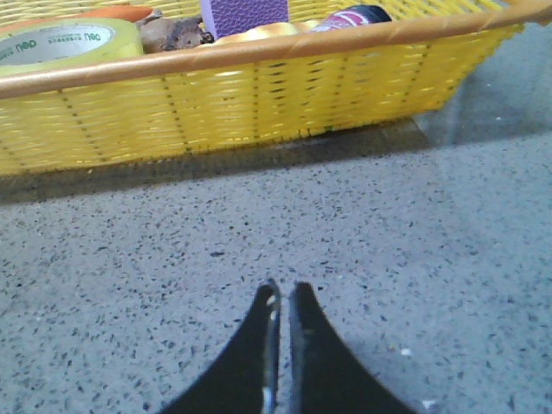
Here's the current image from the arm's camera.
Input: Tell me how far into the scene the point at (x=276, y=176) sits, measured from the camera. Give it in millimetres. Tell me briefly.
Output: The camera depth at the point at (x=276, y=176) is 234 millimeters.
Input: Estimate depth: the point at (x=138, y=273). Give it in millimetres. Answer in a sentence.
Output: The camera sees the point at (x=138, y=273) at a depth of 186 millimeters.
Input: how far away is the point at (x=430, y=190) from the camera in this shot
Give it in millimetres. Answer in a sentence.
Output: The image puts the point at (x=430, y=190) at a depth of 214 millimeters.
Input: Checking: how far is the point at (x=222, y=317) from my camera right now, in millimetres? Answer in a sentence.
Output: As far as I can tell, the point at (x=222, y=317) is 165 millimeters from the camera.
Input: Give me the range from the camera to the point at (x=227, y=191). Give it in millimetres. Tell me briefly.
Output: The camera depth at the point at (x=227, y=191) is 227 millimeters.
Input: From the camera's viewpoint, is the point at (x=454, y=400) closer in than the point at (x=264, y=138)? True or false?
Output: true
